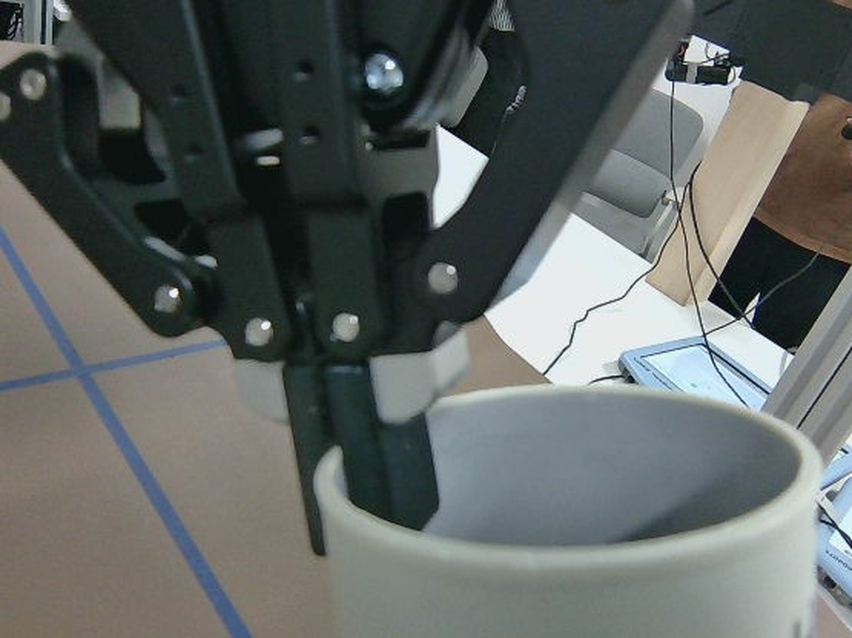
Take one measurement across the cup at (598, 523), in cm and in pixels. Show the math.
True span ≈ 7.8 cm
Opposite edges: (324, 523), (814, 523)
Apparent span = 814 − 324 = 490 px
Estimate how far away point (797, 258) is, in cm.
155.5
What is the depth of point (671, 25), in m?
0.102
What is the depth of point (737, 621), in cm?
10.0
